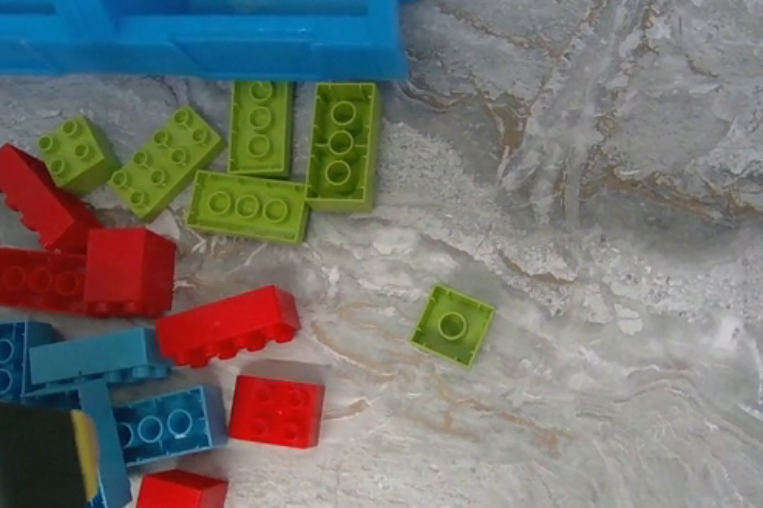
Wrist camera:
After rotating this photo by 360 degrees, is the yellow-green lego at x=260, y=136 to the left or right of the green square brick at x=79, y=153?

right

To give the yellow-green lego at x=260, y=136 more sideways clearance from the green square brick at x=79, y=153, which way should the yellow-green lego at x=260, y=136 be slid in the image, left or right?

right

